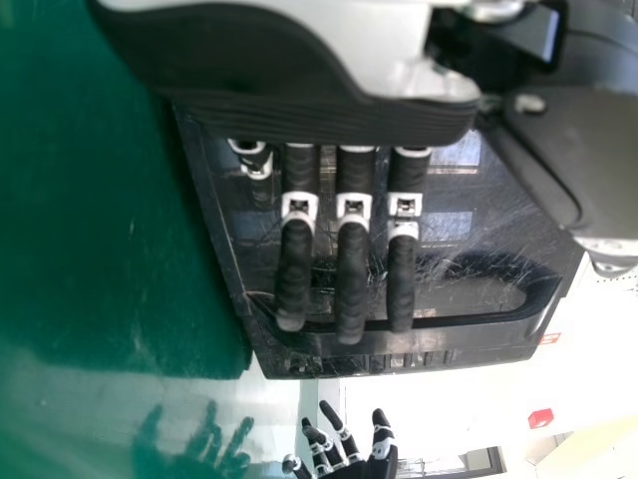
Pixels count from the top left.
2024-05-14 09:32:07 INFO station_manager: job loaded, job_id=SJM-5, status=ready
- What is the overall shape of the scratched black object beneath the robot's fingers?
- Roughly rectangular
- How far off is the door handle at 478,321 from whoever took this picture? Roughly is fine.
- Close to 10 in.
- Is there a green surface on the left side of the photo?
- Yes, there is.
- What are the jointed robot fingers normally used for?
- Gripping and holding objects
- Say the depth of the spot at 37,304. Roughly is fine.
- About 4 in from the camera.
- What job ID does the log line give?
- The job ID in the log line is SJM-5.
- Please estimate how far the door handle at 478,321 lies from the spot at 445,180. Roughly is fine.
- The distance is about 4 in.
